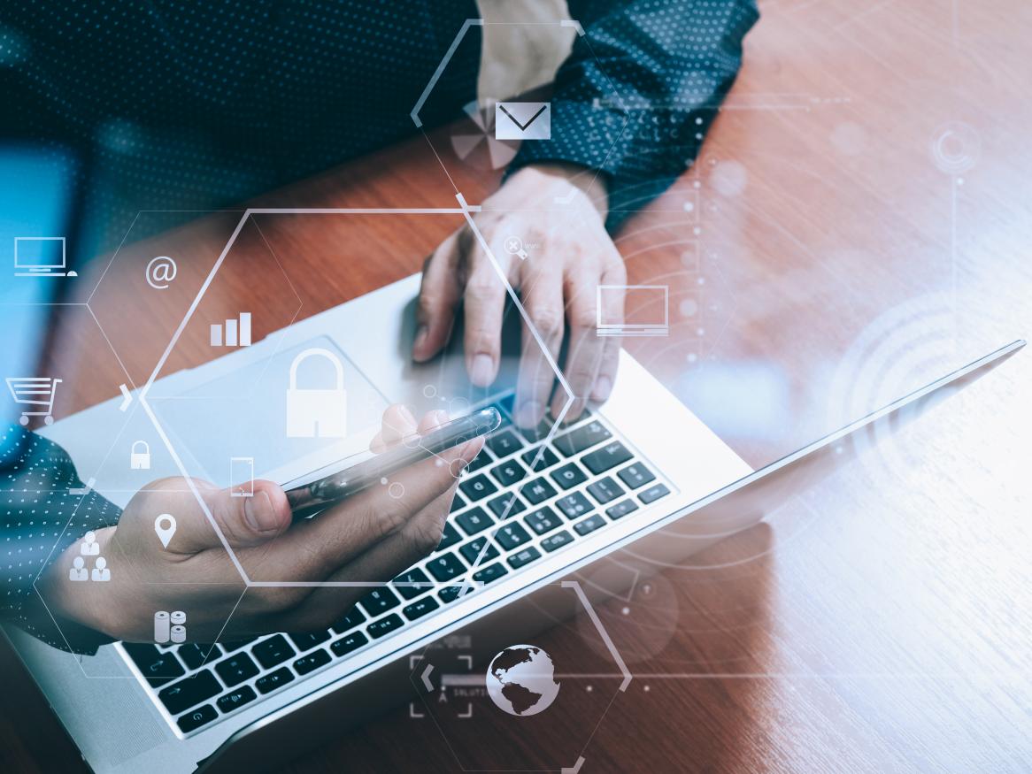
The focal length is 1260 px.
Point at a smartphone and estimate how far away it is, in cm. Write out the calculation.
Pixel: (390, 460)
Edges: (291, 506), (499, 415)
Span in the image = √((499 - 291)² + (506 - 415)²) = 227 px
Physical span ≈ 10.4 cm
Distance = focal length × physical span / span in the image = 1260 × 10.4 / 227 = 57.7 cm
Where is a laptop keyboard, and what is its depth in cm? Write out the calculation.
Pixel: (480, 524)
Edges: (166, 710), (628, 450)
Span in the image = √((628 - 166)² + (710 - 450)²) = 530 px
Physical span ≈ 26.0 cm
Distance = focal length × physical span / span in the image = 1260 × 26.0 / 530 = 61.8 cm
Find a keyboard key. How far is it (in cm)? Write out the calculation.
Pixel: (188, 692)
Edges: (162, 703), (217, 680)
Span in the image = √((217 - 162)² + (703 - 680)²) = 60 px
Physical span ≈ 2.7 cm
Distance = focal length × physical span / span in the image = 1260 × 2.7 / 60 = 56.7 cm
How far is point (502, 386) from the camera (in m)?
0.685
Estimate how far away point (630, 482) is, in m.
0.642
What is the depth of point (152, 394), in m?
0.670
